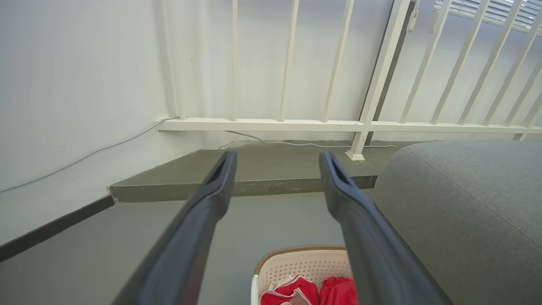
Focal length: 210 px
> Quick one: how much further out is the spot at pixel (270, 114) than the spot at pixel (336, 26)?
Around 17.6 centimeters
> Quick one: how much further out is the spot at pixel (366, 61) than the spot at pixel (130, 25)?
Around 44.0 centimeters
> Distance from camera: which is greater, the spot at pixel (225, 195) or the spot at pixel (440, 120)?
The spot at pixel (440, 120)
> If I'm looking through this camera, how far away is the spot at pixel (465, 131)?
Around 103.1 centimeters
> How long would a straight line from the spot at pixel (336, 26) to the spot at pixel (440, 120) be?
Around 71.1 centimeters
